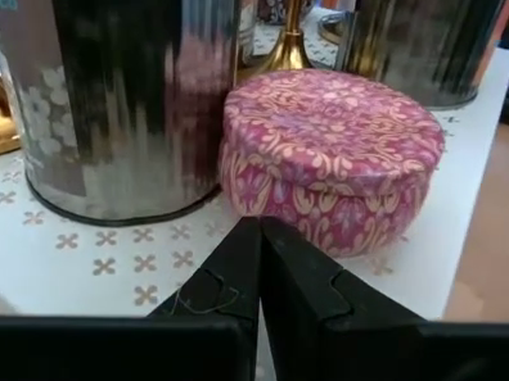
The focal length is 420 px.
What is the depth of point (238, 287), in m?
0.067
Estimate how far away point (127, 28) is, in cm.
9.8
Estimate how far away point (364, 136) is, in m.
0.116
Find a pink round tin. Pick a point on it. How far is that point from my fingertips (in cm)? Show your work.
Where the fingertips would meet: pixel (255, 234), depth ≈ 11.0 cm
Pink round tin: pixel (332, 158), depth ≈ 10.5 cm
Forward = object depth − fingertip depth = 10.5 − 11.0 = -0.5 cm
Right of the fingertips ≈ 1.9 cm
Down from the fingertips ≈ -2.0 cm
Straight-line distance = √(forward² + right² + down²) = √((-0.5)² + 1.9² + (-2.0)²) = 2.8 cm
